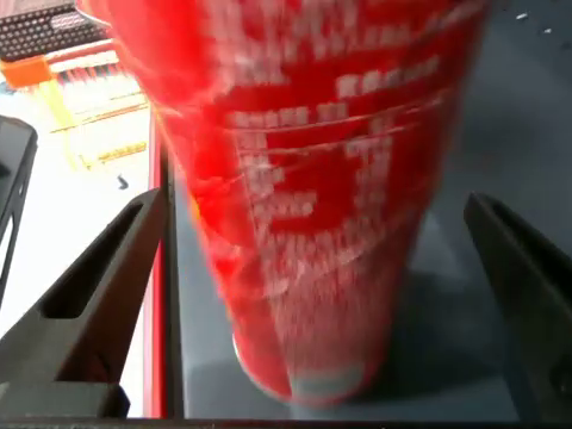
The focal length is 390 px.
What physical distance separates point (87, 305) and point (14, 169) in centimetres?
44.7

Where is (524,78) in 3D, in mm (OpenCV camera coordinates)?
(192, -110, 309)

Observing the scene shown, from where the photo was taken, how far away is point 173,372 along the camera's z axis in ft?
0.564

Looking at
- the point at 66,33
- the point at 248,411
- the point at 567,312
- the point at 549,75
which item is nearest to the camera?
the point at 567,312

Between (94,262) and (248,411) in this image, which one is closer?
(94,262)

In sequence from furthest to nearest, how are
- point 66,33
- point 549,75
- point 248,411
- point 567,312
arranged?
point 66,33, point 549,75, point 248,411, point 567,312

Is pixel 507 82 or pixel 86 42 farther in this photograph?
pixel 86 42

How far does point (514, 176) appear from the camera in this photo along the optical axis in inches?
9.45

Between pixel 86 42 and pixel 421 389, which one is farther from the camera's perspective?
pixel 86 42

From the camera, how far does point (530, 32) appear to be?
1.059ft

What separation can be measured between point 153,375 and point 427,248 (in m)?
0.149

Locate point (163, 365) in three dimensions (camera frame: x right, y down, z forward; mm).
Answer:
(-54, 67, 174)

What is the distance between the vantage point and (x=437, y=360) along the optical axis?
0.171 m

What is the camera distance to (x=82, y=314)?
0.077 m

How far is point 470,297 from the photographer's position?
0.622ft

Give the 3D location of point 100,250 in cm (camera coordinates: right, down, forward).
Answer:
(-4.4, 0.9, 9.4)

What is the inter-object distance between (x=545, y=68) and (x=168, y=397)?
1.165 ft

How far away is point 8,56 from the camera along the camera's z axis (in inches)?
25.38

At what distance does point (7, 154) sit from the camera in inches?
17.47

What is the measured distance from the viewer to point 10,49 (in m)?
0.637

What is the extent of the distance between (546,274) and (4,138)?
54.5cm

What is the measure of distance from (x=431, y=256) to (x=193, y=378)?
0.435 feet
